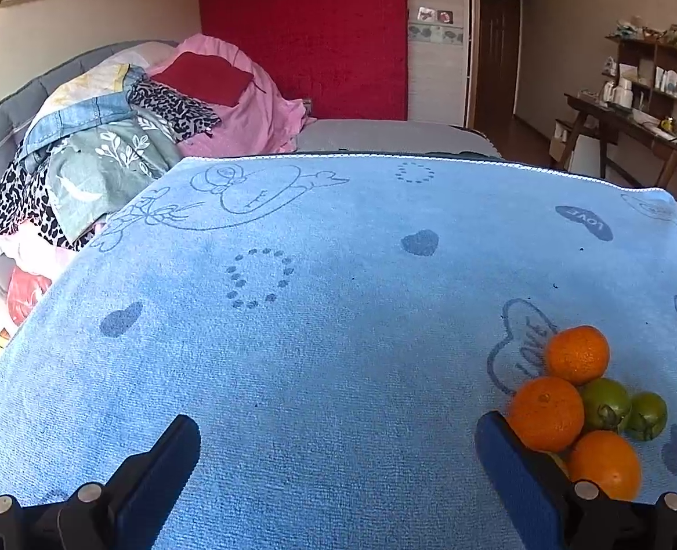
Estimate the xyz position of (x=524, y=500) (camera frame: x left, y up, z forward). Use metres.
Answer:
(-0.049, -0.057, 0.070)

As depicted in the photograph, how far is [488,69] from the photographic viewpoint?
4306 millimetres

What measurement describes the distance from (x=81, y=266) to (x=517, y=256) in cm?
38.7

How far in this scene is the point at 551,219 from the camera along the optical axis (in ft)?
1.07

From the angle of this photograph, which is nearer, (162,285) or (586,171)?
(162,285)

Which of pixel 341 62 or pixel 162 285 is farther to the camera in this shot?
pixel 341 62

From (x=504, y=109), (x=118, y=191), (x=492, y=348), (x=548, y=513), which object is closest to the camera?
(x=548, y=513)

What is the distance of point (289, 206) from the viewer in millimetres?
332

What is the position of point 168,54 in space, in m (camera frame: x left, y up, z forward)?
(0.971, 1.321, 1.622)

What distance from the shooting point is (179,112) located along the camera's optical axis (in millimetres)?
1047

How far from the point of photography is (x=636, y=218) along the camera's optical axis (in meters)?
0.34

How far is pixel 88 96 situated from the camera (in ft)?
2.85

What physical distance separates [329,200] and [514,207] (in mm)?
197

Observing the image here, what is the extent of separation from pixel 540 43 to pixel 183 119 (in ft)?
14.82

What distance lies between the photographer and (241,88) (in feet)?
5.06

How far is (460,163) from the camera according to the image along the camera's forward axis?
46.0 cm

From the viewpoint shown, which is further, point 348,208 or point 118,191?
point 118,191

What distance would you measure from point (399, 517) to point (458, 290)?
0.16m

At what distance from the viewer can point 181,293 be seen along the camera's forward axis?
24.1 cm

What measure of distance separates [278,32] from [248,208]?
3.00m

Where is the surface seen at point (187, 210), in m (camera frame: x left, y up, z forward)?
(0.155, 0.070, 0.343)

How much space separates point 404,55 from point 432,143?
139.2 cm

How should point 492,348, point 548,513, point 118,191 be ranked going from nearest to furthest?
1. point 548,513
2. point 492,348
3. point 118,191
